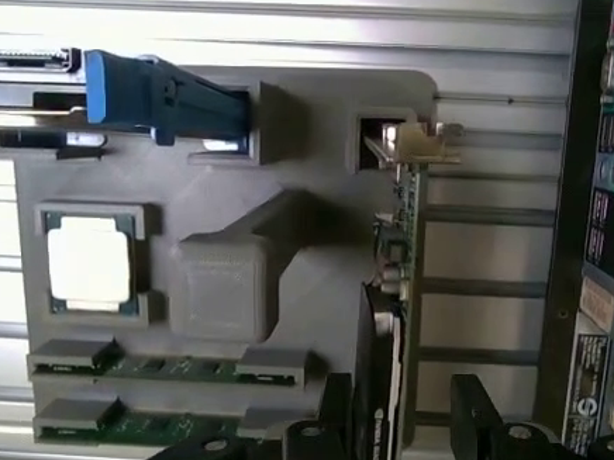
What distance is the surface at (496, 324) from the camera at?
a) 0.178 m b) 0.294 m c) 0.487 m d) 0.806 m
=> b) 0.294 m
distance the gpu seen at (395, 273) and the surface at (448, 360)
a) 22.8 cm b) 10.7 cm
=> b) 10.7 cm
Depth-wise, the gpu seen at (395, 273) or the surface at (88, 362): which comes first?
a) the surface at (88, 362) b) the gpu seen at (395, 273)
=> b) the gpu seen at (395, 273)
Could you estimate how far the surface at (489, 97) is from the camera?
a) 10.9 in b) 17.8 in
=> a) 10.9 in
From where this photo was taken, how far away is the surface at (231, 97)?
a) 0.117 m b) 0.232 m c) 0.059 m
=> b) 0.232 m
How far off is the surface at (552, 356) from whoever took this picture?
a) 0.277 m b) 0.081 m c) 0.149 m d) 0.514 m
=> a) 0.277 m
